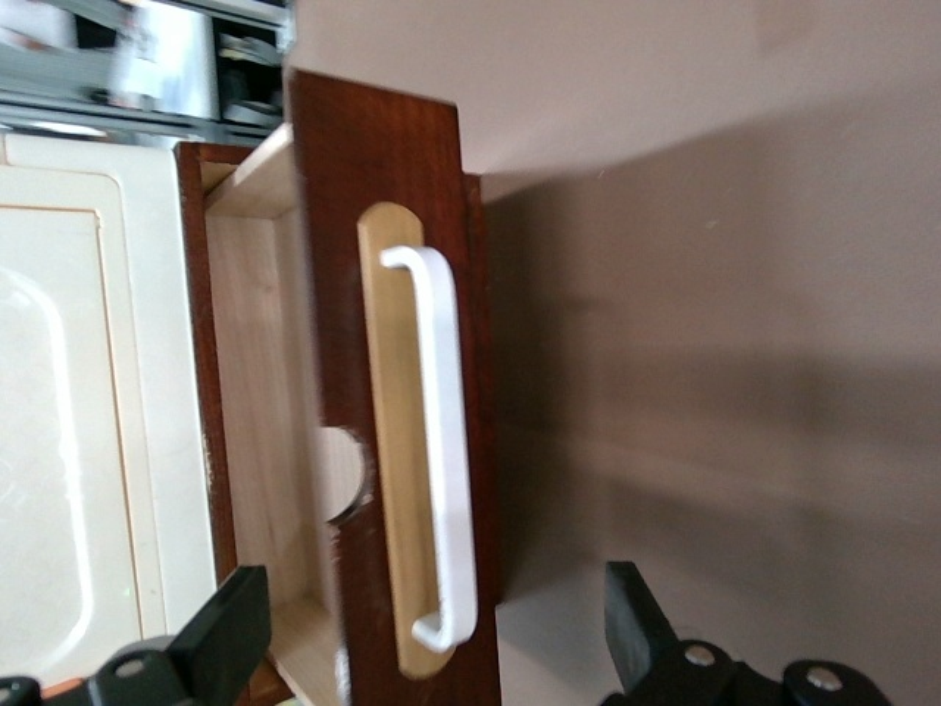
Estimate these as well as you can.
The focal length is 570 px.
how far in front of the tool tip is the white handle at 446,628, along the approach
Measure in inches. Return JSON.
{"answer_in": 2.1}
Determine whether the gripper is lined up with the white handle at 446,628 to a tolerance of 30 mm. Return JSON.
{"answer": false}
